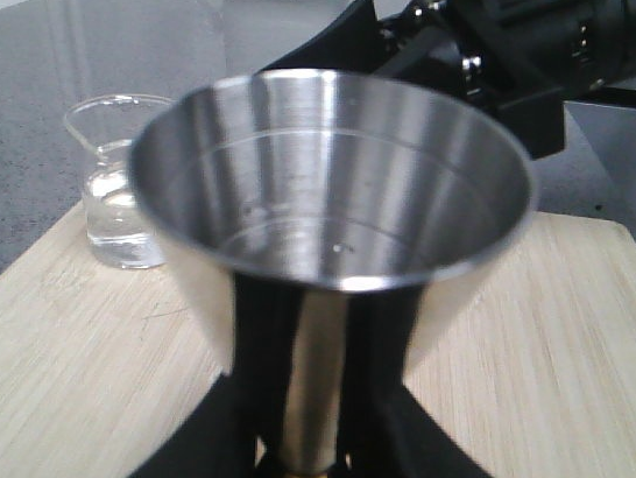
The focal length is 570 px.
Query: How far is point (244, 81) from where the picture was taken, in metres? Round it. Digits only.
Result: 0.08
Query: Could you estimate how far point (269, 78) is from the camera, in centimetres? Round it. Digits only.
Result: 8
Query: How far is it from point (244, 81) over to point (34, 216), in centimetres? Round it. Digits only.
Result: 27
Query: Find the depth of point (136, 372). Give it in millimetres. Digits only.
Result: 195
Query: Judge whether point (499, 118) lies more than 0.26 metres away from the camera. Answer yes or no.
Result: no
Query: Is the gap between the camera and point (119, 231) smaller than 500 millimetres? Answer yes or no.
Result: yes
